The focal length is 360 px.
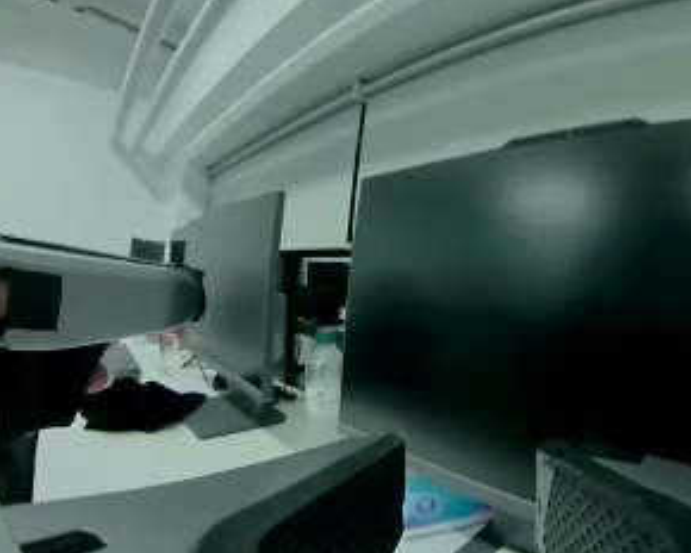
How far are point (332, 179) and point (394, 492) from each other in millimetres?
1348

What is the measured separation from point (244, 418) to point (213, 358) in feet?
0.432

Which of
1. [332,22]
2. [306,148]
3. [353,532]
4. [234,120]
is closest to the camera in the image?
[353,532]

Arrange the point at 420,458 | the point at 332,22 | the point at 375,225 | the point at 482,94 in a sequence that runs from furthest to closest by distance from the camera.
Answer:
the point at 332,22, the point at 482,94, the point at 375,225, the point at 420,458

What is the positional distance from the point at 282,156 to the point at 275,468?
1.798 metres

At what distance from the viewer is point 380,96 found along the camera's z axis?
3.900 feet

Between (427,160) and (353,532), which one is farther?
(427,160)

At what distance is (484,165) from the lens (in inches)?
11.54

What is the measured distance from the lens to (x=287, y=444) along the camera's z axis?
0.642 metres

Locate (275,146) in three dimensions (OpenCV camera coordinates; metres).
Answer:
(-0.374, -0.642, 1.826)

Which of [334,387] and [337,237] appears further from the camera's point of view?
[337,237]

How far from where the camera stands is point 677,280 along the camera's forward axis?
0.518 feet

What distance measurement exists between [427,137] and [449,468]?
3.009 feet

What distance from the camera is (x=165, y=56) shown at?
311.6 centimetres

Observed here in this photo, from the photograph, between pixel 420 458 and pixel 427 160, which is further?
pixel 427 160

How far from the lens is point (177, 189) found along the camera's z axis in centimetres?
257.6

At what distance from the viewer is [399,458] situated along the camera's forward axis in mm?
98

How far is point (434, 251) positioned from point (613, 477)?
0.920 feet

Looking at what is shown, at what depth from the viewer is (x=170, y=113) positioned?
2.628 meters

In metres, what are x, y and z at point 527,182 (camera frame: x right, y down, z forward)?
(0.142, -0.077, 0.255)

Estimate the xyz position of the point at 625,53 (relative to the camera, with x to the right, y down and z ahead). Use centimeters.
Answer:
(56.6, -49.7, 53.3)

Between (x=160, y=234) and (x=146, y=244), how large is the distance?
1023 millimetres

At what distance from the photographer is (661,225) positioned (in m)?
0.168
